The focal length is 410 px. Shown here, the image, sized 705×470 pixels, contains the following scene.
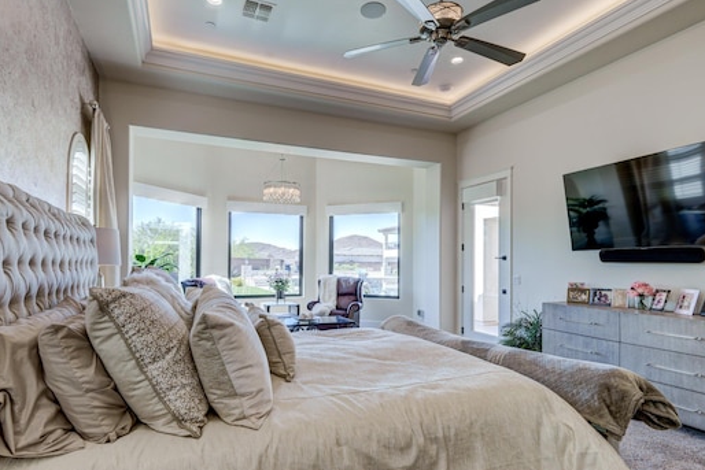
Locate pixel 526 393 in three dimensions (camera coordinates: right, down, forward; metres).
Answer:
(0.72, 0.66, 1.66)

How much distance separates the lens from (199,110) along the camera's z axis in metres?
4.63

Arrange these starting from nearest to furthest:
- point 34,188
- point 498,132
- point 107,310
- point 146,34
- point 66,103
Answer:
point 107,310, point 34,188, point 66,103, point 146,34, point 498,132

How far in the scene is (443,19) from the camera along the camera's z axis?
287cm

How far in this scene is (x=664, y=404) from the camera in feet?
5.47

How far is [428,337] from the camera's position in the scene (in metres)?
2.67

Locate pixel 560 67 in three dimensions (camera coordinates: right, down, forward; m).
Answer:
(2.05, -1.64, 4.14)

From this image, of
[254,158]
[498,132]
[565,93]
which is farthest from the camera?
[254,158]

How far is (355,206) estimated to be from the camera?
812 cm

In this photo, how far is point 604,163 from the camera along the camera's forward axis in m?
4.07

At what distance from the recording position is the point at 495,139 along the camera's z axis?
5.39m

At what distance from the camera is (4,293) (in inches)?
53.4

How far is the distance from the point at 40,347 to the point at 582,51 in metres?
4.52

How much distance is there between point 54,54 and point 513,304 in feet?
16.3

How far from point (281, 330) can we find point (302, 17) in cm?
303

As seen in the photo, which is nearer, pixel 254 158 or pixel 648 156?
pixel 648 156

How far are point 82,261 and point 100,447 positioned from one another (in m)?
1.64

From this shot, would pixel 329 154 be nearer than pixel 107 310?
No

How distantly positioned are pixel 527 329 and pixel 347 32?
362 cm

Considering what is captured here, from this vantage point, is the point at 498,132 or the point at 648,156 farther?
the point at 498,132

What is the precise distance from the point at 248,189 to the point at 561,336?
588 cm

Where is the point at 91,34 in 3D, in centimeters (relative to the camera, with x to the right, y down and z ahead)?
(-217, -166, 343)

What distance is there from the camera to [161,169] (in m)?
6.48
